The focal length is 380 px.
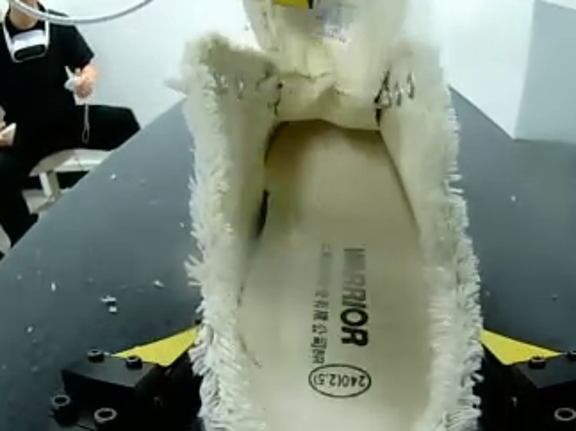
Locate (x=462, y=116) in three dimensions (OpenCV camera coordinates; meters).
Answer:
(0.188, -0.108, 0.369)

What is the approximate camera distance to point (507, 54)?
0.309m

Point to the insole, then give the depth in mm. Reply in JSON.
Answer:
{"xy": [337, 307], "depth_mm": 118}

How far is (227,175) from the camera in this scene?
10.6 cm

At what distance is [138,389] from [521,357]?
92 mm

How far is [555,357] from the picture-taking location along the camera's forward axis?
0.069 metres

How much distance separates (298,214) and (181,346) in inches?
2.90

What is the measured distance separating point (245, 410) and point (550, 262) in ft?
0.557

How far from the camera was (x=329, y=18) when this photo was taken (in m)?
0.162

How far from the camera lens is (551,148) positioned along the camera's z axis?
0.294 meters

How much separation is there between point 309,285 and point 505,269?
0.104m

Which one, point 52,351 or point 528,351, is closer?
point 528,351

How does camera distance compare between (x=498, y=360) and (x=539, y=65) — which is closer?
(x=498, y=360)

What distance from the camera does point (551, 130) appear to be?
302 millimetres

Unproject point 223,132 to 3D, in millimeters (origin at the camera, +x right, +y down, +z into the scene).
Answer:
(-19, -24, 109)

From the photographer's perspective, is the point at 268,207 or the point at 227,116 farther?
the point at 268,207

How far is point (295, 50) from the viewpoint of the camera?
172mm

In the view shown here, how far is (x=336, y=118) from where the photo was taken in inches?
7.01
